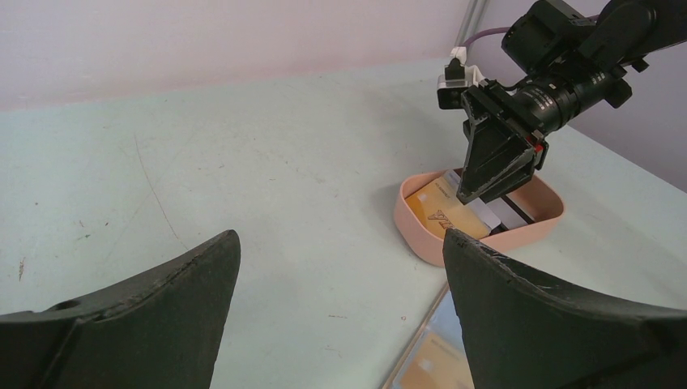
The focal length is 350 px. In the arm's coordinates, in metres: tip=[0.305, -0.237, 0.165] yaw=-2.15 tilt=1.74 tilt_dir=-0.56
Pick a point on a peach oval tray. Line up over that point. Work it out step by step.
Peach oval tray: pixel (535, 196)
Spot straight below the gripper: (311, 383)
Gap right in the image ≈ 0.251 m
Gap up in the image ≈ 0.210 m
Image right, in the arm's axes = (cos(yaw), sin(yaw)) = (cos(-2.15), sin(-2.15)) = (-0.547, -0.837)
Image up, in the arm's axes = (-sin(yaw), cos(yaw)) = (0.837, -0.547)
Move = gap right × image right + gap up × image up = 0.251 × (-0.547, -0.837) + 0.210 × (0.837, -0.547) = (0.038, -0.325) m
Target = tip + move = (0.305, -0.237) + (0.038, -0.325) = (0.343, -0.562) m
Length of the move = √(0.038² + (-0.325)²) = 0.327 m
Lined up already (within 0.02 m)? 0.327 ≥ 0.02, so no
